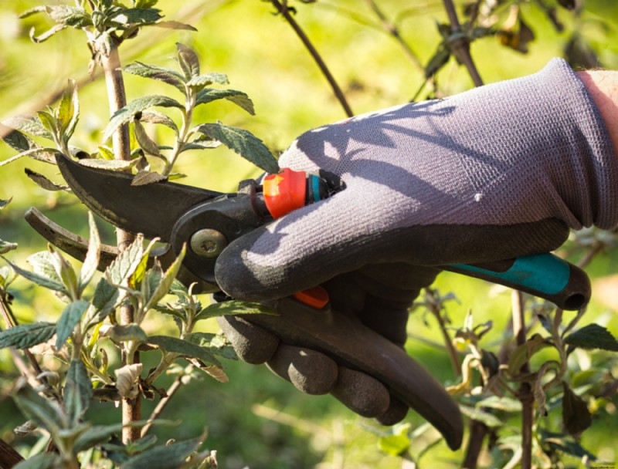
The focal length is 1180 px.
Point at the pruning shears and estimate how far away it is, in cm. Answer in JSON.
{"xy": [300, 308], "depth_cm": 51.2}
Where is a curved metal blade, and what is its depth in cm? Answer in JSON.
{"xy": [131, 198], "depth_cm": 47.8}
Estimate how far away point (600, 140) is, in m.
0.482
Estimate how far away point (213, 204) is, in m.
0.483
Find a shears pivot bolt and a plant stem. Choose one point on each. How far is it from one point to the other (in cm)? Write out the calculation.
Shears pivot bolt: at (208, 243), depth ≈ 48.3 cm
Plant stem: at (122, 234), depth ≈ 49.1 cm
Gap in the image plane ≈ 3.6 cm
Depth gap = 49.1 - 48.3 = 0.8 cm
Straight-line distance = √(gap in the image plane² + depth gap²) = √(3.6² + 0.8²) = 3.7 cm
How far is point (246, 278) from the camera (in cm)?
46.4
